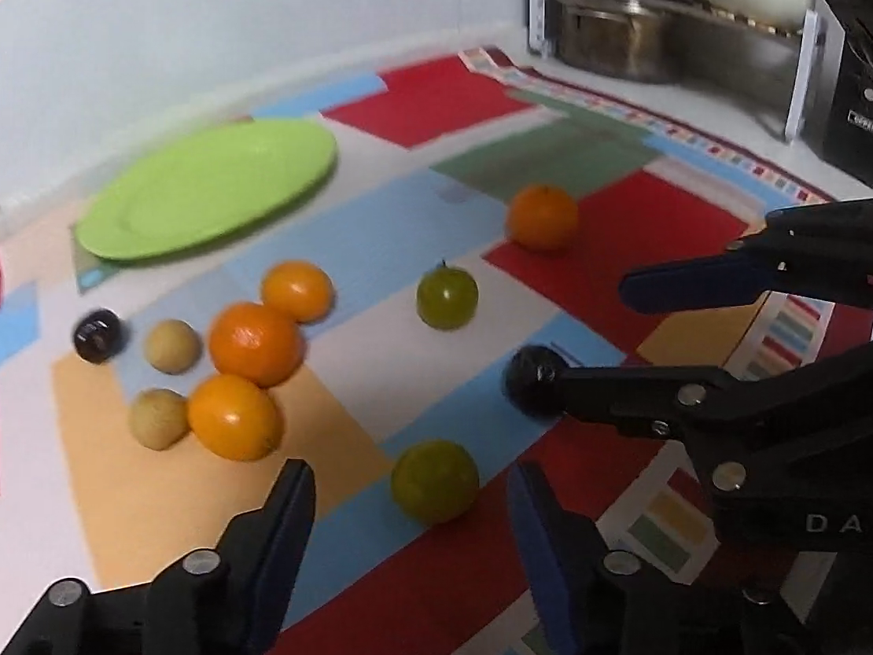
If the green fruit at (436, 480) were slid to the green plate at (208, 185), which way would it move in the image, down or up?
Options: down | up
up
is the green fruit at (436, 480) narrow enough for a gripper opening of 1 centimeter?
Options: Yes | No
No
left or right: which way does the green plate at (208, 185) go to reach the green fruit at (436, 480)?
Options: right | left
right
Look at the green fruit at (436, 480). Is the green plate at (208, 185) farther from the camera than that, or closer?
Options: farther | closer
farther
